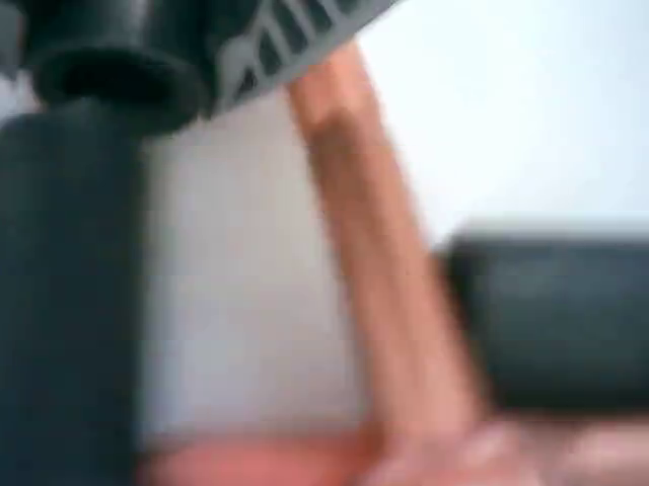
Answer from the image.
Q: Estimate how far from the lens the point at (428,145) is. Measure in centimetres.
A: 12.9cm, roughly.
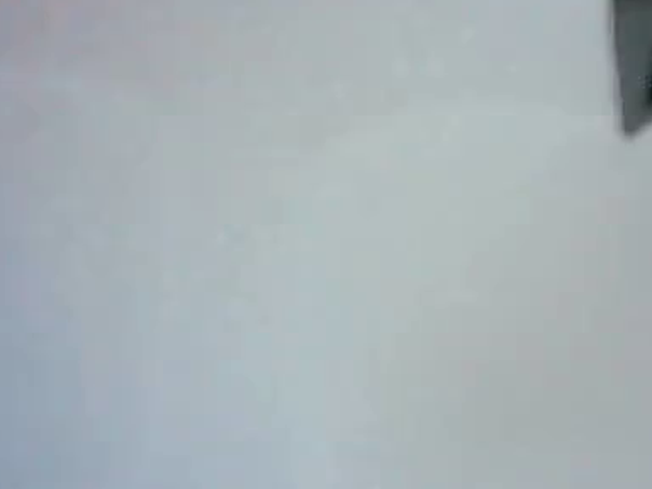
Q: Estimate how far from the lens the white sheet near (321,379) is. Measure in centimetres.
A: 19.2cm, roughly.
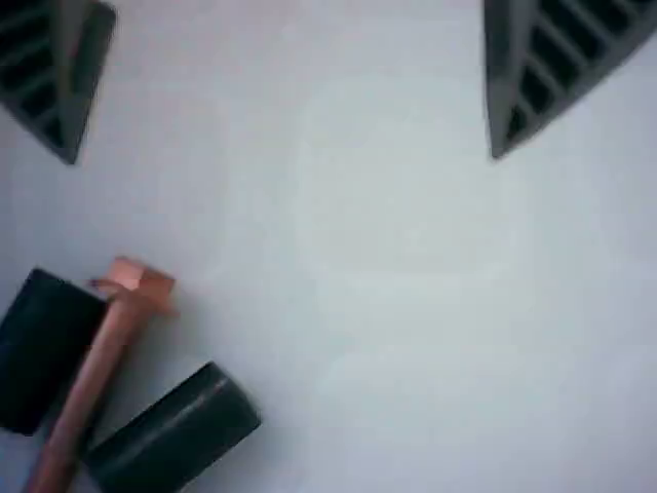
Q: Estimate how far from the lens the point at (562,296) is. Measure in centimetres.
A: 24.1cm, roughly.
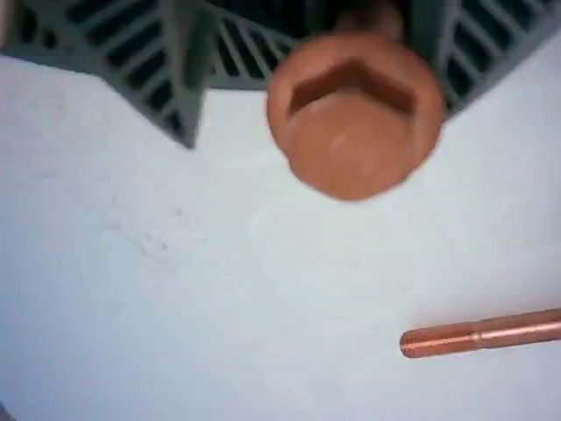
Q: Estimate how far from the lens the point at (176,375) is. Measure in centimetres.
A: 20.9cm, roughly.
